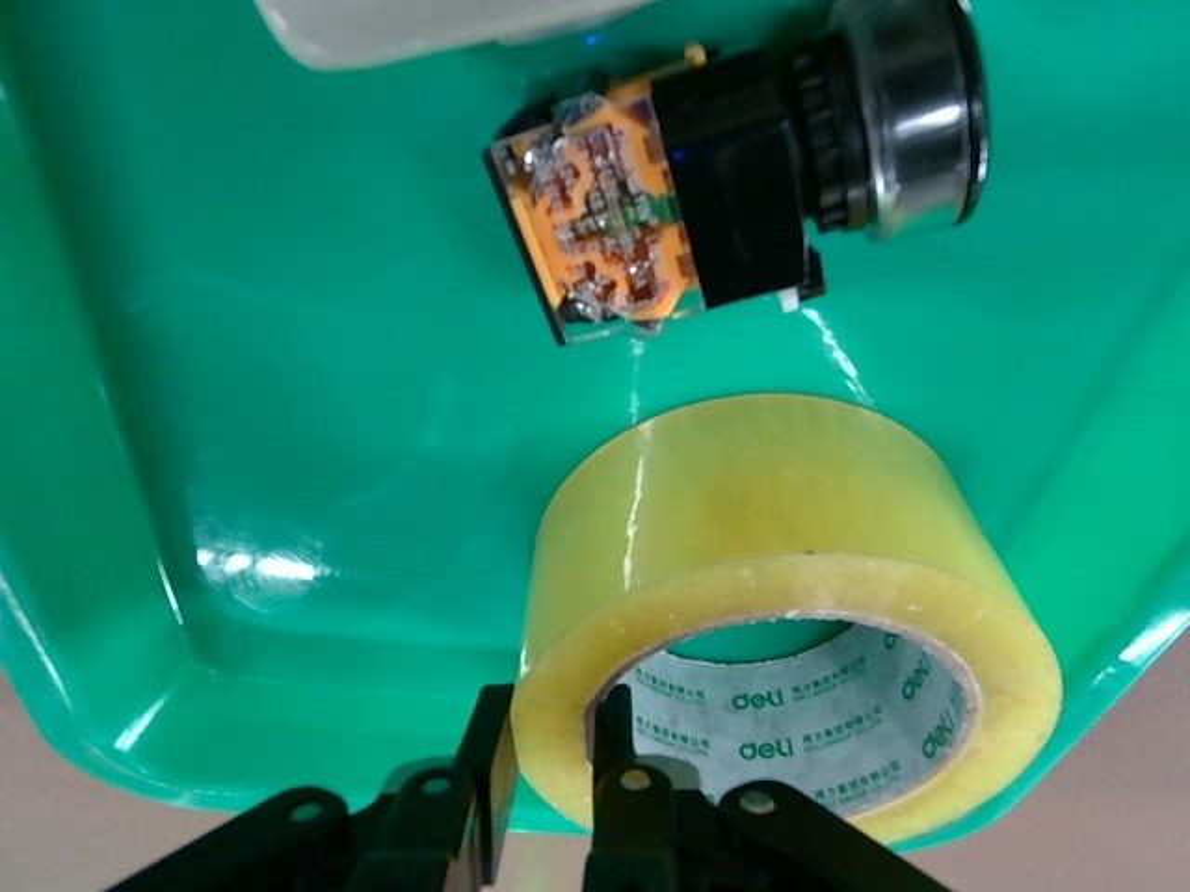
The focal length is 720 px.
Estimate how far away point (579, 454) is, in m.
0.163
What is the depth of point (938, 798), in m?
0.162
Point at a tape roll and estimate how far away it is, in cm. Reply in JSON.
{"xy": [740, 510], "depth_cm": 12.8}
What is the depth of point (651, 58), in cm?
11.4
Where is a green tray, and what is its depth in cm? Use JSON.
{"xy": [294, 407], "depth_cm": 15.6}
